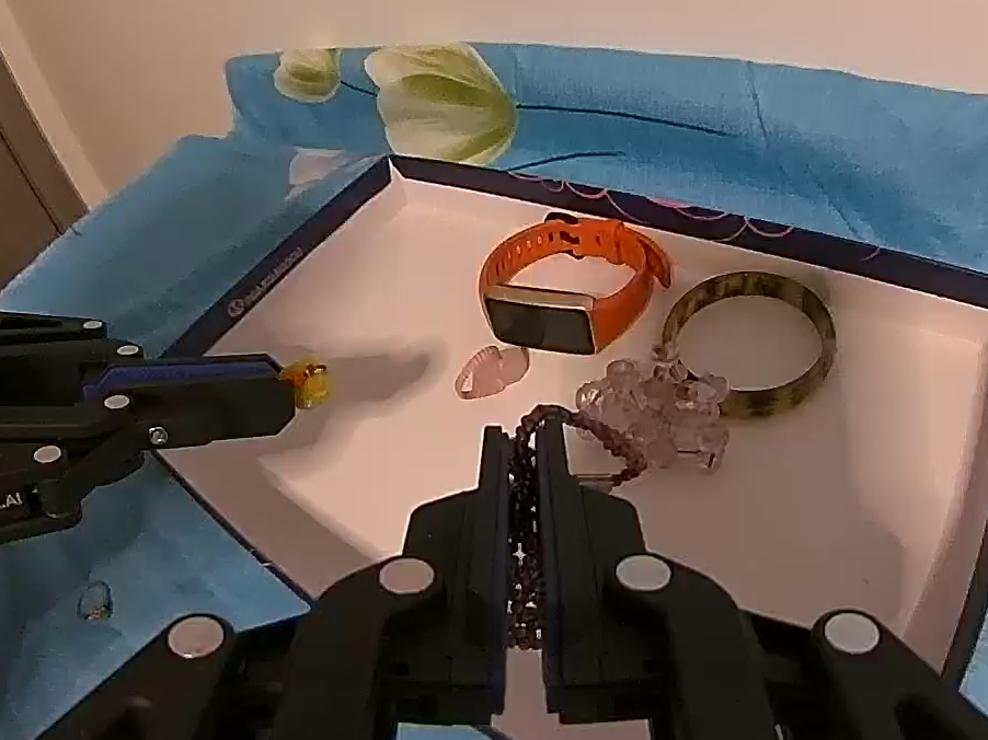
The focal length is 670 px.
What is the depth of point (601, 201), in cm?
27.0
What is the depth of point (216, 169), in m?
0.460
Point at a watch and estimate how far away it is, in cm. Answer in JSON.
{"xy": [556, 320], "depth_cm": 23.5}
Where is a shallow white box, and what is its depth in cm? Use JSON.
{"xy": [873, 498], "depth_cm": 17.1}
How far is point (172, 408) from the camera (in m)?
0.156
